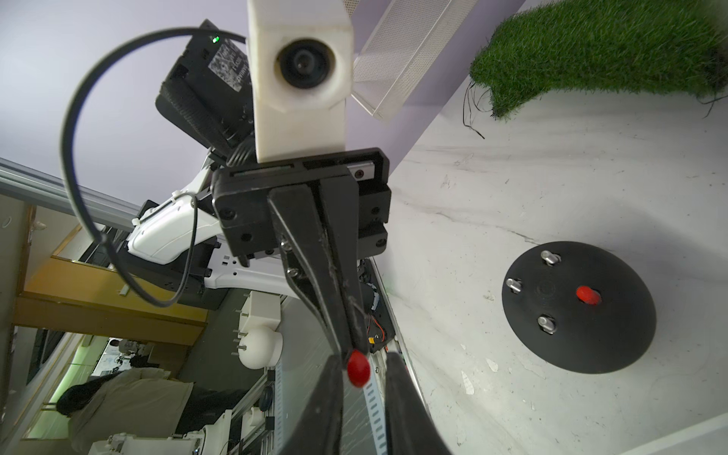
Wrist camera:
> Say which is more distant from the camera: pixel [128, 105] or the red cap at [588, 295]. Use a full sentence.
In terms of distance to the camera, between pixel [128, 105] and the red cap at [588, 295] the larger belongs to pixel [128, 105].
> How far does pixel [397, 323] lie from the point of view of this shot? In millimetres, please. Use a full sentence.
In this image, the depth of pixel [397, 323] is roughly 510 millimetres.
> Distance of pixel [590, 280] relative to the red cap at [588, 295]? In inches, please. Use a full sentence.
The red cap at [588, 295] and pixel [590, 280] are 0.7 inches apart.
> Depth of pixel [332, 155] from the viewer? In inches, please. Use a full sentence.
The z-distance from the camera to pixel [332, 155] is 6.0 inches.
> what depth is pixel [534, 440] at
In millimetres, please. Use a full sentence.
From the lens, pixel [534, 440] is about 293 millimetres away.
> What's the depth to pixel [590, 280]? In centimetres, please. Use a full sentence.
From where the picture was taken, pixel [590, 280] is about 21.8 centimetres away.
